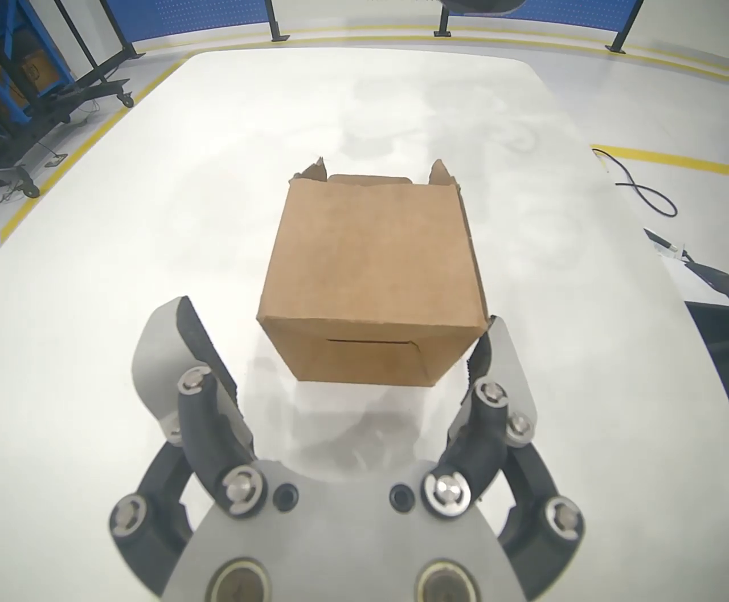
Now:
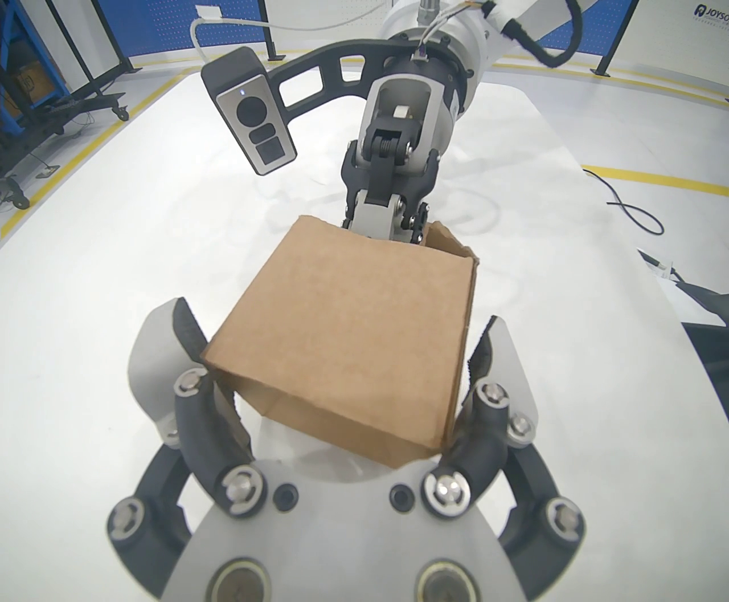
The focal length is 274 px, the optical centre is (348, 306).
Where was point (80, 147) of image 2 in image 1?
[87, 135]
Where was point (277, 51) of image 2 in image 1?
[281, 31]
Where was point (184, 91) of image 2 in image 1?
[187, 74]
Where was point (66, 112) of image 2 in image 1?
[72, 99]
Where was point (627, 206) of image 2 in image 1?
[640, 186]
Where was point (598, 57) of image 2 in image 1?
[613, 33]
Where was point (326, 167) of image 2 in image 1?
[328, 143]
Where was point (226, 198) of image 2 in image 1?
[230, 175]
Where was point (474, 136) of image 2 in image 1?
[477, 110]
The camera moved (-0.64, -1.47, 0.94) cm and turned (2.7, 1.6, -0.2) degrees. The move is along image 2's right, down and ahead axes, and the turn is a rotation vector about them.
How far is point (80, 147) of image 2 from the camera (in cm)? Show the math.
Same point in image 1: (87, 135)
Lens distortion: too large to triangulate
Estimated depth ≈ 164.1 cm
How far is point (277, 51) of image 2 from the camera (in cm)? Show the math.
Same point in image 1: (281, 31)
Lens distortion: too large to triangulate
Estimated depth ≈ 238.1 cm
